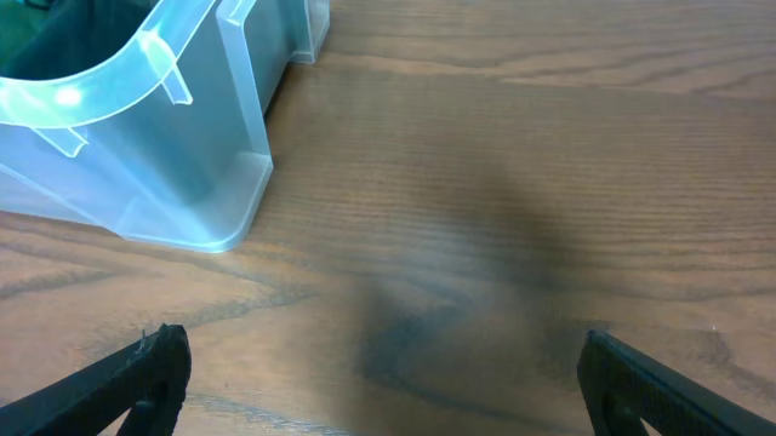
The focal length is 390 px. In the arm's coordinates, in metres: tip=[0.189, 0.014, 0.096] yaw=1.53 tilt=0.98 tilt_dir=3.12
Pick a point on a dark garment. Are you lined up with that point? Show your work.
Dark garment: pixel (90, 28)
Spot straight below the gripper: (391, 408)
Error right in the picture ≈ -0.155 m
Error up in the picture ≈ 0.168 m
Picture right, in the arm's axes = (cos(yaw), sin(yaw)) = (cos(1.53), sin(1.53)) = (0.041, 0.999)
Picture up, in the arm's axes = (-sin(yaw), cos(yaw)) = (-0.999, 0.041)
Move = error right × picture right + error up × picture up = -0.155 × (0.041, 0.999) + 0.168 × (-0.999, 0.041) = (-0.174, -0.148) m
New position = tip + move = (0.189, 0.014) + (-0.174, -0.148) = (0.015, -0.134) m
Distance to move = √((-0.174)² + (-0.148)²) = 0.228 m
Lined up (within 0.02 m)? 0.228 ≥ 0.02, so no
